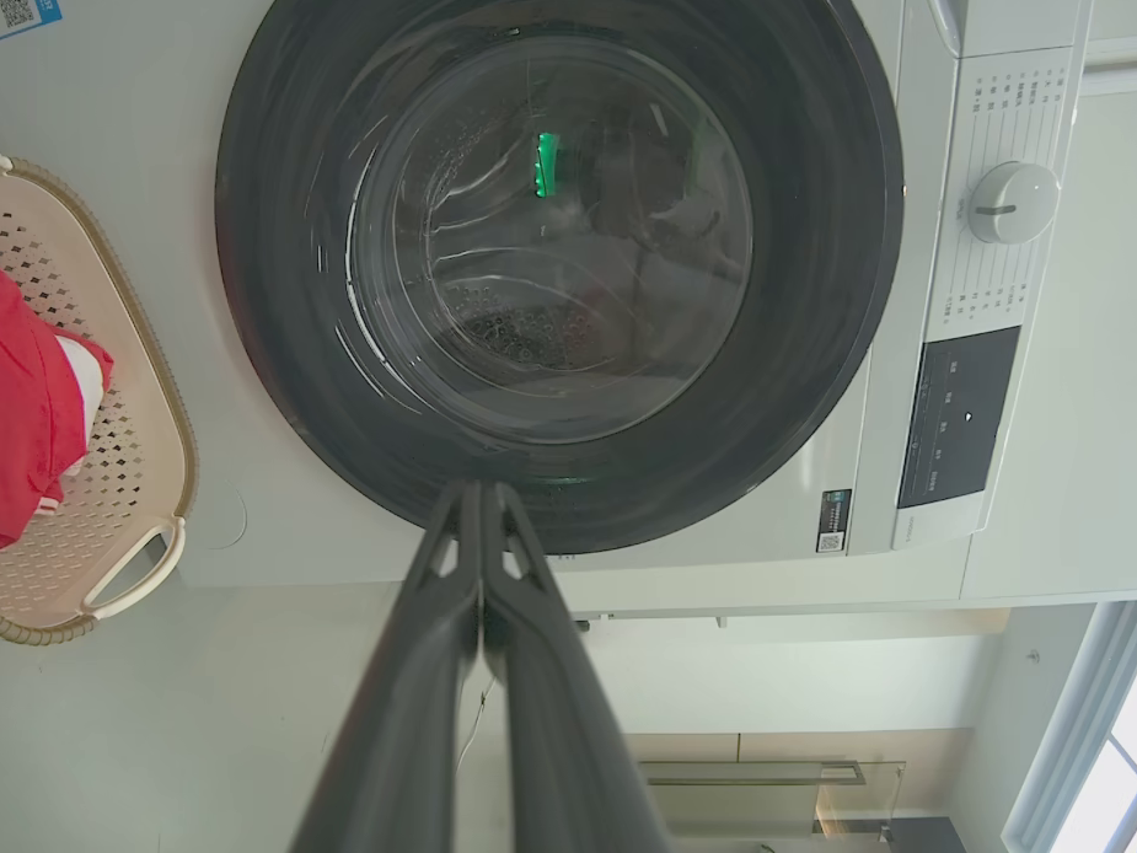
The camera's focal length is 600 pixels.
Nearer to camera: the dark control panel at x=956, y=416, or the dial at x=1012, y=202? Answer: dial
